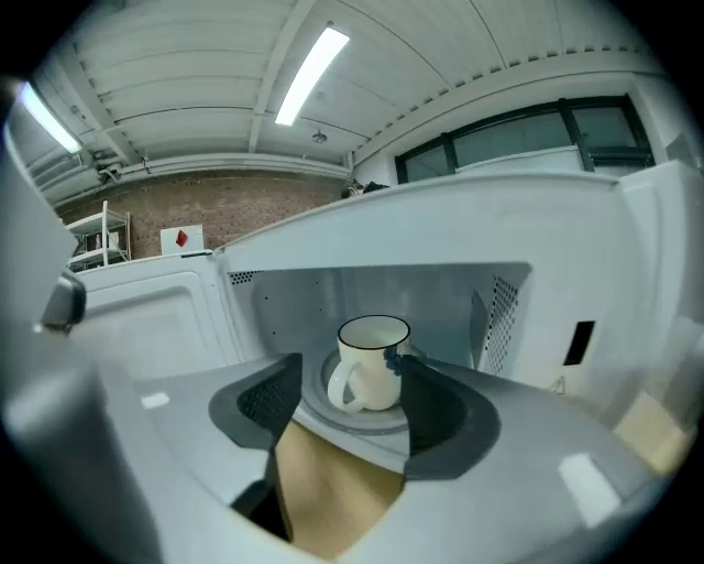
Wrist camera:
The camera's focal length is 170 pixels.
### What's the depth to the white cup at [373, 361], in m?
0.13m

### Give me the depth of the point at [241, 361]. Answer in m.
0.20m

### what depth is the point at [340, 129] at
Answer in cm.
202cm

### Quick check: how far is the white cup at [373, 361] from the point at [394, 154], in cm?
325cm

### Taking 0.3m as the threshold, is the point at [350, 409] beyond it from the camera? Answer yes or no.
No

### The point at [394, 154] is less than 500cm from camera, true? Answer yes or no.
Yes

